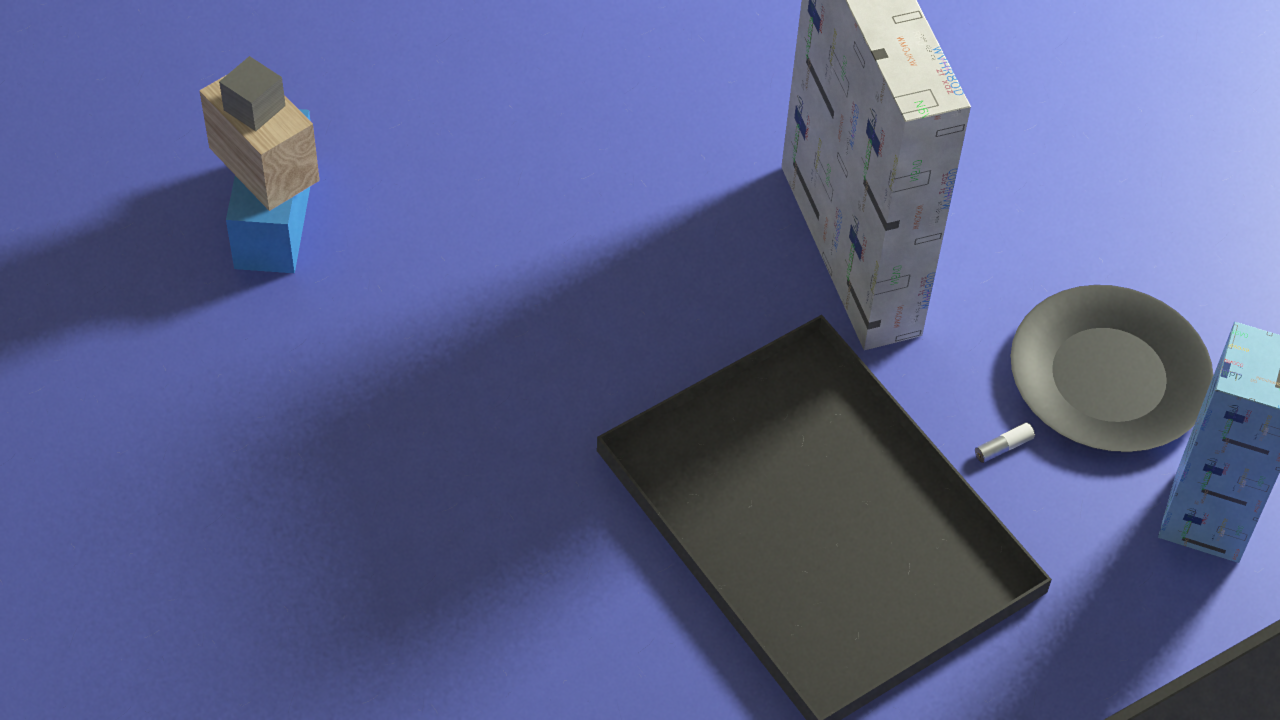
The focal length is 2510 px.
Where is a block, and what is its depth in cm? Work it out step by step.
Position in the image: (252, 93)
Edge pixels: (232, 70), (272, 116)
Size in pixels = √((272 − 232)² + (116 − 70)²) = 61 px
True size ≈ 4.9 cm
Depth = focal length × true size / size in pixels = 2510 × 4.9 / 61 = 201.6 cm
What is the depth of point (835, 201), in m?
2.094
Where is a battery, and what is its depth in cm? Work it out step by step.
Position in the image: (1004, 443)
Edge pixels: (976, 456), (1032, 429)
Size in pixels = √((1032 − 976)² + (456 − 429)²) = 62 px
True size ≈ 5.4 cm
Depth = focal length × true size / size in pixels = 2510 × 5.4 / 62 = 218.6 cm
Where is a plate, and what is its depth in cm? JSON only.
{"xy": [1111, 367], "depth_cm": 211.0}
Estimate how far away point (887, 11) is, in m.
1.936
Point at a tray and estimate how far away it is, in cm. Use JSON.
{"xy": [822, 520], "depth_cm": 201.7}
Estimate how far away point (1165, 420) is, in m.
2.073
